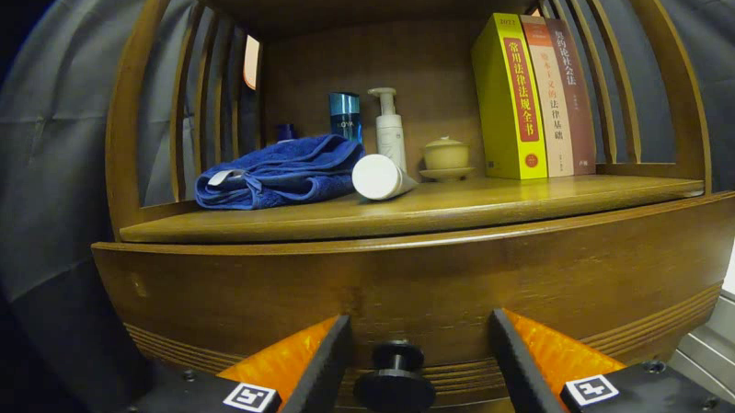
Measured from the camera, the worktop @ (x=466, y=207) is 16.9 cm away.
As for the surface at (x=319, y=251) and the towel @ (x=278, y=173), the farther away is the towel @ (x=278, y=173).
The camera is separated from the surface at (x=521, y=79) by 32.7 cm.
Checking the surface at (x=211, y=238) against the shut drawer @ (x=420, y=292), the one with less depth is the shut drawer @ (x=420, y=292).
The camera is separated from the surface at (x=547, y=269) by 13.6 cm.
The scene depth at the surface at (x=233, y=56) is 43.6 cm.
In this image, the depth of the surface at (x=390, y=105) is roughly 49.2 cm.
